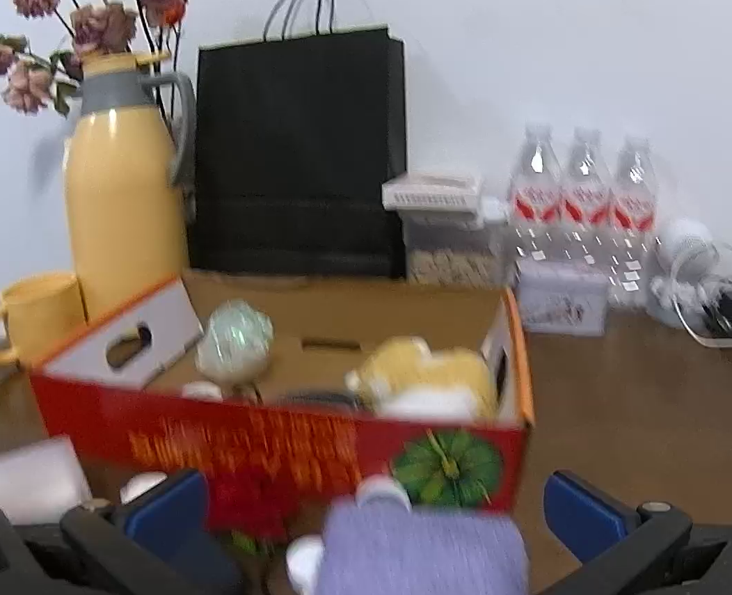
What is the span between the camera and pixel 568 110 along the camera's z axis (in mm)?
599

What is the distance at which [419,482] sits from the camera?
265 mm

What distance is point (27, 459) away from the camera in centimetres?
25.3

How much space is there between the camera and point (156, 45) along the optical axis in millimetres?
546

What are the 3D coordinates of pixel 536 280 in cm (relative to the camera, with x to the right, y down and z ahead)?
(18.4, -2.0, 54.1)

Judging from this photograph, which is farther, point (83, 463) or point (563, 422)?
point (563, 422)

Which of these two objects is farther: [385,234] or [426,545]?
[385,234]

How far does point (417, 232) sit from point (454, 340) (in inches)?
5.77

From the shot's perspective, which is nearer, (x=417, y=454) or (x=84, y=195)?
(x=417, y=454)

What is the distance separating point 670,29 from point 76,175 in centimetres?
73.9

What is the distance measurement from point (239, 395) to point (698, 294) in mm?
567

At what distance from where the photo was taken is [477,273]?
1.830 ft

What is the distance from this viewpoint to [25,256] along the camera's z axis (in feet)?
2.92

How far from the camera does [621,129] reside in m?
0.59

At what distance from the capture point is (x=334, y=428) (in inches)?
10.35

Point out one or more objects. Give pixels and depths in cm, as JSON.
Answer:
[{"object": "whitish bottle", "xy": [19, 479], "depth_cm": 23.7}, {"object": "black paper bag", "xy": [298, 156], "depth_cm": 59.1}, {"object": "yellow plush toy", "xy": [426, 370], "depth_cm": 33.5}, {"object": "purple bottle", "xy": [419, 559], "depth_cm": 21.1}, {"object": "red cardboard box", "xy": [307, 440], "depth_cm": 26.9}, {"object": "pale green ball", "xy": [237, 340], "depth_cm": 41.0}]

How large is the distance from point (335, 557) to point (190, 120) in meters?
0.46

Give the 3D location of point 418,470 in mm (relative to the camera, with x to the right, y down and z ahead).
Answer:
(28, 91, 262)
